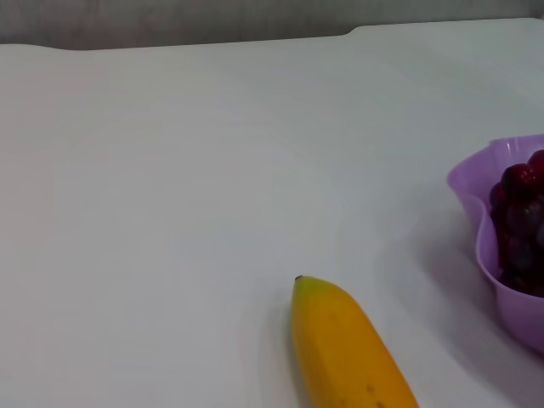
What's the z-distance of the point at (161, 36) from the camera? Reply in plain English. -> The range from the camera to the point at (161, 36) is 55.8 centimetres.
What's the z-distance of the point at (376, 127) from the camera? Reply in plain English. -> The range from the camera to the point at (376, 127) is 48.1 centimetres.
What's the z-distance of the point at (346, 309) from the camera? Reply in plain English. -> The range from the camera to the point at (346, 309) is 24.1 centimetres.
What's the z-distance of the point at (182, 107) from the camera? Reply in plain English. -> The range from the camera to the point at (182, 107) is 46.1 centimetres.
